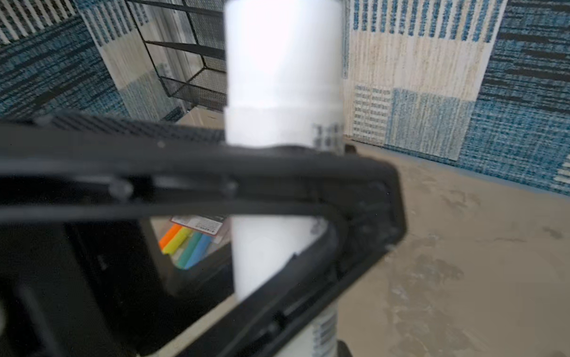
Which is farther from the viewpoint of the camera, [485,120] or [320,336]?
[485,120]

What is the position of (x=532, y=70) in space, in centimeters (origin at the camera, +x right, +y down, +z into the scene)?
(34.3, -13.9, 43.7)

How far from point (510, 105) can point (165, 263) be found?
550mm

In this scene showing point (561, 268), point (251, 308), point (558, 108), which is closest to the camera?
point (251, 308)

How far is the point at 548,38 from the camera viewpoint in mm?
409

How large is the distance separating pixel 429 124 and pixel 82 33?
64.6 centimetres

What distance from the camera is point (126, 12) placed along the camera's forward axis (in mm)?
653

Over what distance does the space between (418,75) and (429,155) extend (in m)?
0.145

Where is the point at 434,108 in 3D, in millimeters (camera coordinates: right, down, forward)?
(253, -111, 536)

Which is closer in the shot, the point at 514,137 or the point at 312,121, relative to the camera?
the point at 312,121

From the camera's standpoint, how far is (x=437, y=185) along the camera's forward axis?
52.1cm

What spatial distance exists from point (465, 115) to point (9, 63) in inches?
29.01

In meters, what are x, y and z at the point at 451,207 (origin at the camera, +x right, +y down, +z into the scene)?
(0.257, 0.042, 0.488)

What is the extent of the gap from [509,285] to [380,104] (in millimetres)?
333

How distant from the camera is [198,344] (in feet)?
0.190

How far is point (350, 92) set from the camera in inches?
23.58

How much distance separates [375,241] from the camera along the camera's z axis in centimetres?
6.0

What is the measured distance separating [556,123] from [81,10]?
800 mm

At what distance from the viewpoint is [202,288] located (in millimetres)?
91

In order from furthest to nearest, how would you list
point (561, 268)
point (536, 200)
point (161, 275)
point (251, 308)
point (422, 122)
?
point (422, 122), point (536, 200), point (561, 268), point (161, 275), point (251, 308)

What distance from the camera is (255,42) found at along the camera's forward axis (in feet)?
0.187

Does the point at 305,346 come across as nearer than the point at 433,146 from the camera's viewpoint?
Yes

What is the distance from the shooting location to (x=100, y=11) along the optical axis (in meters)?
0.611
